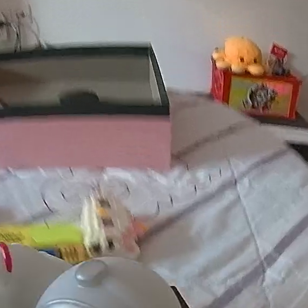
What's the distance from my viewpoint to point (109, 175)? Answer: around 0.262 metres
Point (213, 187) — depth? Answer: around 0.253 metres
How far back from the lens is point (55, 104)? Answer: around 0.248 metres
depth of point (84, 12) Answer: around 1.225 metres
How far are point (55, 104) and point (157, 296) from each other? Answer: around 0.201 metres
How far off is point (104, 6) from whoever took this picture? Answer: around 1.219 metres
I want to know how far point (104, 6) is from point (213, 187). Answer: around 1.159 metres
